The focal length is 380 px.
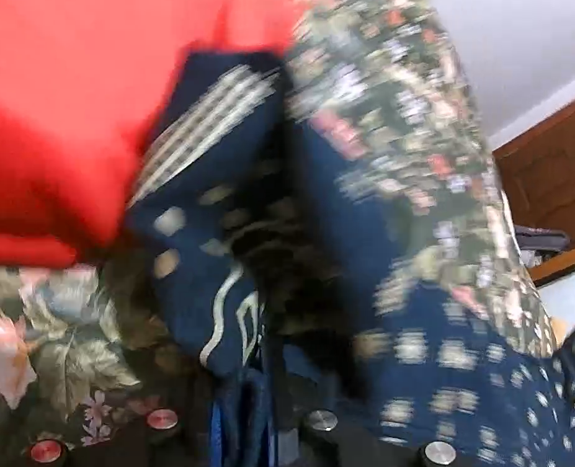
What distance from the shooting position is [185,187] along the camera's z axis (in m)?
0.125

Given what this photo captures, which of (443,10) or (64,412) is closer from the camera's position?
(64,412)

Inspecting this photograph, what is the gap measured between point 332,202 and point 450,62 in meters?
0.472

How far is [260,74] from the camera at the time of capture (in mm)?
122

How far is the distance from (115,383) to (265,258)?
2.75 inches

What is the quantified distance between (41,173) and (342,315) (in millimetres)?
110

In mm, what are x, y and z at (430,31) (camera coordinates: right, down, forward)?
(199, -271, 439)

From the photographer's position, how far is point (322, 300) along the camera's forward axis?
0.136 m

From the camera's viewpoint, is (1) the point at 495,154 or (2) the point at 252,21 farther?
(1) the point at 495,154

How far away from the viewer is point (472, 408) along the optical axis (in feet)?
0.516

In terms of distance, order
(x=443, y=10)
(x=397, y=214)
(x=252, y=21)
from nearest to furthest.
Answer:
(x=252, y=21) → (x=397, y=214) → (x=443, y=10)

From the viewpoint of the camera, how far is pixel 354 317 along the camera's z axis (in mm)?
122

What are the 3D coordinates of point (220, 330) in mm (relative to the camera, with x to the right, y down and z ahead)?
(-19, 27, 104)

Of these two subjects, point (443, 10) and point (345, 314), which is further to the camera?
point (443, 10)

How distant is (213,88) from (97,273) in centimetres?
8.1

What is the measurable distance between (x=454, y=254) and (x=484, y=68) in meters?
1.815

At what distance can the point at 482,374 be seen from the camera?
0.548 ft

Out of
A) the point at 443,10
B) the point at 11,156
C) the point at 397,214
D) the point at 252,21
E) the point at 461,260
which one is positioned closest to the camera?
the point at 11,156

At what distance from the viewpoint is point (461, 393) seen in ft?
0.503

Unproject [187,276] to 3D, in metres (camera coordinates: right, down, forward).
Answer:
(-0.029, 0.013, 0.109)

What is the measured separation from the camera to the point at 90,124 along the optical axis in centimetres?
11.8

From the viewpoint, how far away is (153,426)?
0.072 metres

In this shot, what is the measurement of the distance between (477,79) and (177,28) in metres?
1.955
